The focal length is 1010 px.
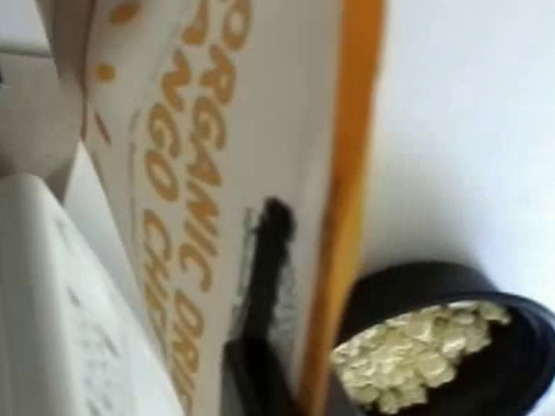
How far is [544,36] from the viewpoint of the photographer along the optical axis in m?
0.547

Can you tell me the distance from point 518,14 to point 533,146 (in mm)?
93

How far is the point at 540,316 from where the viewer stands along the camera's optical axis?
62.8cm

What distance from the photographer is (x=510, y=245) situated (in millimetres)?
653

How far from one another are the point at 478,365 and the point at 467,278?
8.9 cm

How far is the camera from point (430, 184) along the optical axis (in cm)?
59.9

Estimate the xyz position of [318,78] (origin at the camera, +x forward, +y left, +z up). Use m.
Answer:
(0.140, -0.005, 0.017)

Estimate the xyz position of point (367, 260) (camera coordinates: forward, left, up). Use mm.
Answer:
(631, -53, -32)

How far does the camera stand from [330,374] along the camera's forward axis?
0.153 metres

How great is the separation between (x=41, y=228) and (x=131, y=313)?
0.410ft

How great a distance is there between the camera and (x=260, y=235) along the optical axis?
0.156 meters

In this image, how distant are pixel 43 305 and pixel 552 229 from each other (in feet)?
1.129

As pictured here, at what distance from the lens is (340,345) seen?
25.09 inches

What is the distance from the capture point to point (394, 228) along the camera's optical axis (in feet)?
2.027

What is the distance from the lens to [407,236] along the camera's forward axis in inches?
24.57

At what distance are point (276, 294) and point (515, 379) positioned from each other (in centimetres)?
56.5

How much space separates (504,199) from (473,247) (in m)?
0.039

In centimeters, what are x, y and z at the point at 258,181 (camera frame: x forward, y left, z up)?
(15.5, 0.3, 0.4)
